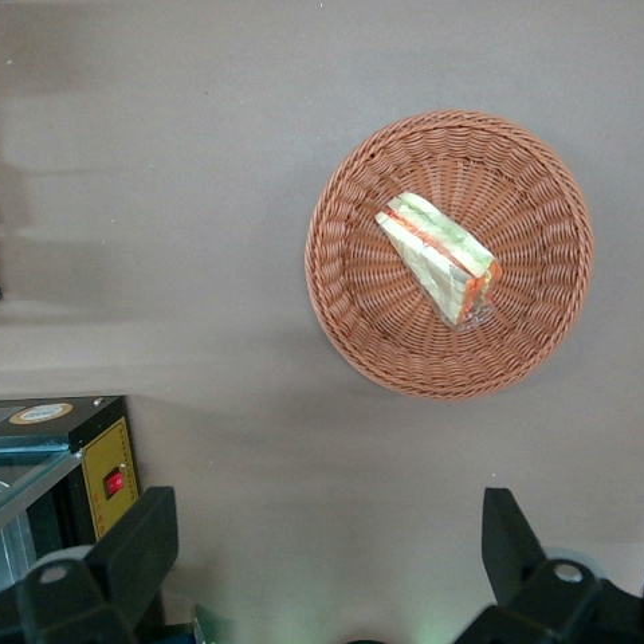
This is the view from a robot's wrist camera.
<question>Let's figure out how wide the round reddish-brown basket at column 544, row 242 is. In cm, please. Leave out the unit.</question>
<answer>29.3</answer>
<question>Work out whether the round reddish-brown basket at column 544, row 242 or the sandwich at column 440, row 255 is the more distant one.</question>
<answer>round reddish-brown basket</answer>
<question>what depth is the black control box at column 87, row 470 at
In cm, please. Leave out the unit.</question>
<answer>53.4</answer>
